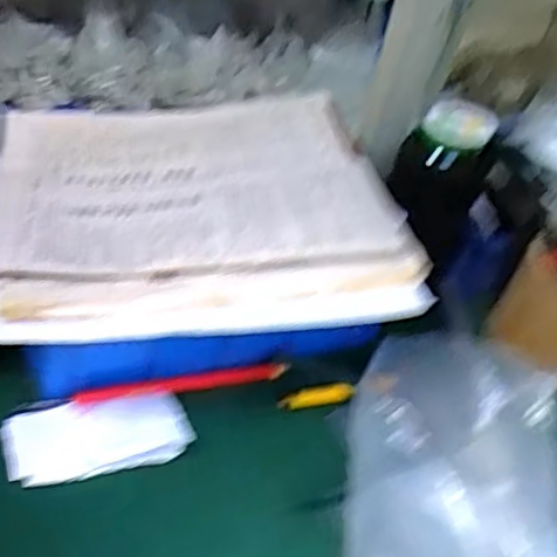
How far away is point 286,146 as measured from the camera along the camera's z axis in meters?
0.52

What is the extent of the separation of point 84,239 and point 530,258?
0.34 meters

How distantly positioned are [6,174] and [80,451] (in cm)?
21.1

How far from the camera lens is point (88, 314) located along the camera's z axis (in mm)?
400

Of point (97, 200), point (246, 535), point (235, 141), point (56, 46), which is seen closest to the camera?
point (246, 535)

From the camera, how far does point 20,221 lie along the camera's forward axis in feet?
1.45

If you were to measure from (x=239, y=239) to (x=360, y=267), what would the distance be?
81 mm

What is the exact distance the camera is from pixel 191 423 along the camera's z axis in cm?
46.9

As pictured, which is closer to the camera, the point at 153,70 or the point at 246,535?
the point at 246,535

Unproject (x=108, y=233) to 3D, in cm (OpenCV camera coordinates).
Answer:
(-11.6, -3.0, 45.0)

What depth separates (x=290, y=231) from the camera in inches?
17.76

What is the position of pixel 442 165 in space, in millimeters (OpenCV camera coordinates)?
(118, -82, 524)

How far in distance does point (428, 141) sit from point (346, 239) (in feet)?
0.39

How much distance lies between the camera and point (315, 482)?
1.490 ft

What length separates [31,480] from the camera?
0.42m

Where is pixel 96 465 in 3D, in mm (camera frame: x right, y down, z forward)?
(-119, 122, 430)

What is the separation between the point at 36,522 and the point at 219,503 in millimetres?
115

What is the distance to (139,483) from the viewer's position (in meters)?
0.43

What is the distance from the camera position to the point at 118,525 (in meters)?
0.41

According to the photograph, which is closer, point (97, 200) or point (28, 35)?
point (97, 200)

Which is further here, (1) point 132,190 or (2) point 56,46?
(2) point 56,46

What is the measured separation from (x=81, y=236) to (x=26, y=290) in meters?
0.06

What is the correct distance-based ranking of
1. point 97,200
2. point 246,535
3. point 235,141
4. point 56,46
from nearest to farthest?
point 246,535, point 97,200, point 235,141, point 56,46
